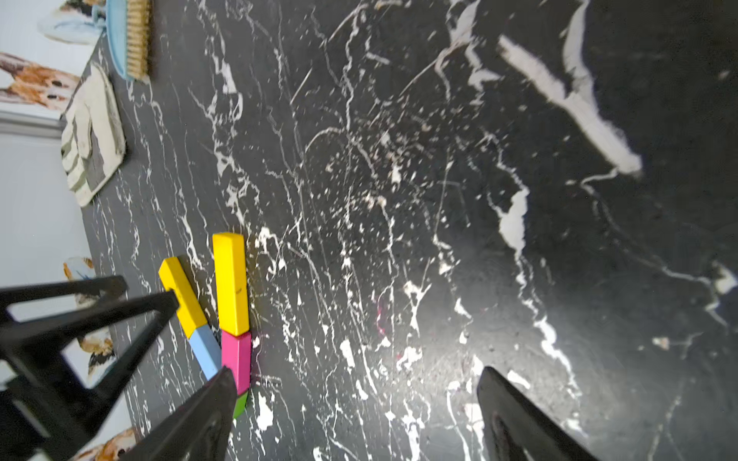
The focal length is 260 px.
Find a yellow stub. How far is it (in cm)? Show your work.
Location: (229, 252)
Endpoints: (228, 233), (234, 335)
Size in pixels = sqrt((234 - 228)^2 + (335 - 233)^2) = 102 px
Physical size: about 9.3 cm
Distance from the camera = focal length * physical size / size in pixels = 260 * 9.3 / 102 = 23.7 cm
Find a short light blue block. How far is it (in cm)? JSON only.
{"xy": [203, 343], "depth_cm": 28.7}
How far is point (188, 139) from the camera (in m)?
0.277
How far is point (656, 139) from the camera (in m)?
0.102
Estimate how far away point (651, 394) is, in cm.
11.2
